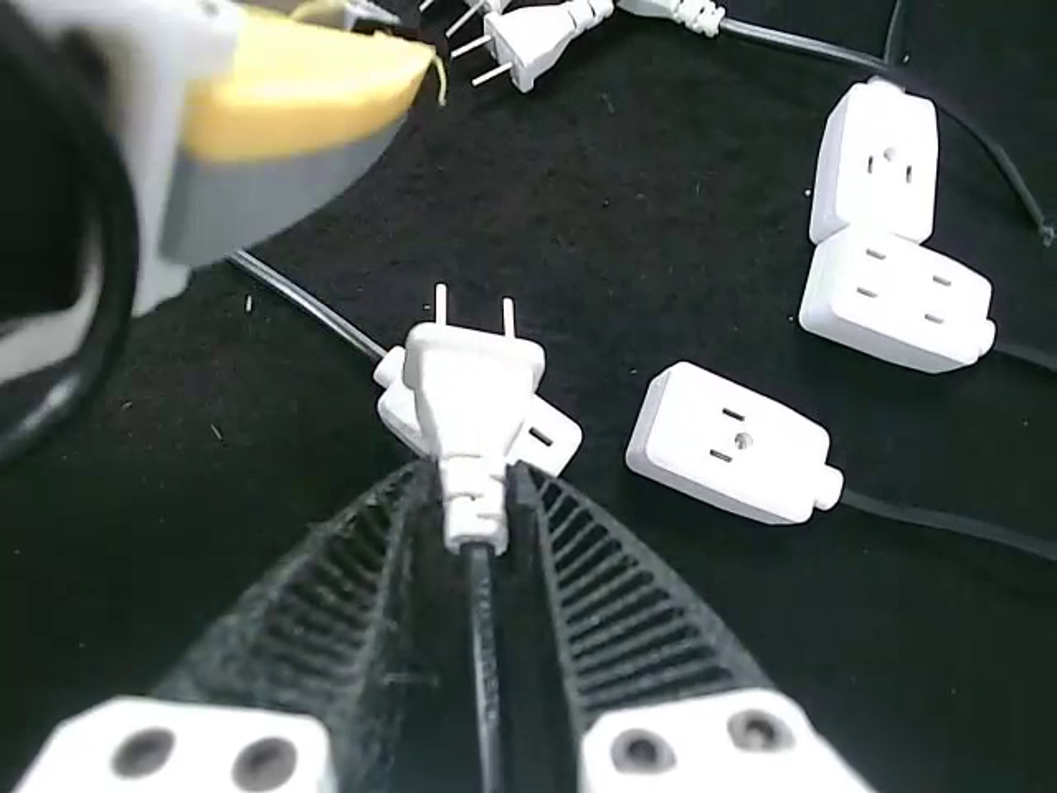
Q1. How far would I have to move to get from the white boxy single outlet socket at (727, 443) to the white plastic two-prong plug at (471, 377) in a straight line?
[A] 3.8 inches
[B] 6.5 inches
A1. A

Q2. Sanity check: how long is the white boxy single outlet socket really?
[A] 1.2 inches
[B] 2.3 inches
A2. B

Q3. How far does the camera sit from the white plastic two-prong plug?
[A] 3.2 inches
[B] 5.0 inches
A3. B

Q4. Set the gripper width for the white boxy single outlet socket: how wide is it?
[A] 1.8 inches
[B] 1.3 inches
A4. B

